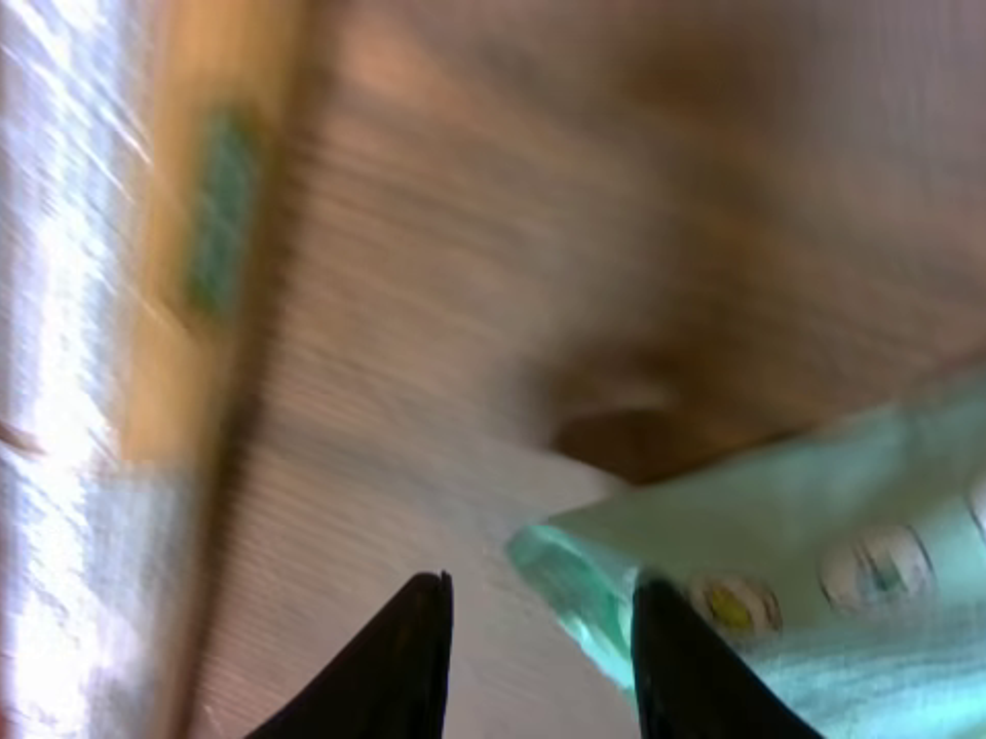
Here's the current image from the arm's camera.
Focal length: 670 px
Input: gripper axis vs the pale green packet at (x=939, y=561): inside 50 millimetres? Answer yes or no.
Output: no
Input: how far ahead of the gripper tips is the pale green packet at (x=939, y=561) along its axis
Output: 0.8 centimetres
